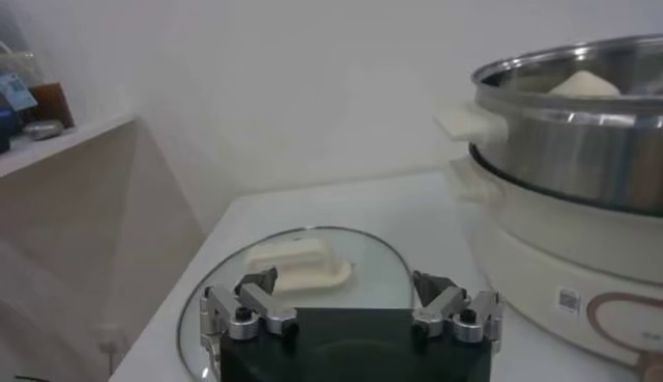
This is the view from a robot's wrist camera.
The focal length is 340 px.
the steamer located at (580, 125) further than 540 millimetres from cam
No
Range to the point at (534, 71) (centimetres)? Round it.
That's 38 centimetres.
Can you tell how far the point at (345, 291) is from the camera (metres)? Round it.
The point at (345, 291) sits about 0.41 metres away.
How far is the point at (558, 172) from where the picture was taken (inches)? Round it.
Somewhere near 9 inches.
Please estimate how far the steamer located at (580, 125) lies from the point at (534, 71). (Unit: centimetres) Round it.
I'd say 21 centimetres.
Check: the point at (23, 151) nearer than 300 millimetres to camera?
No
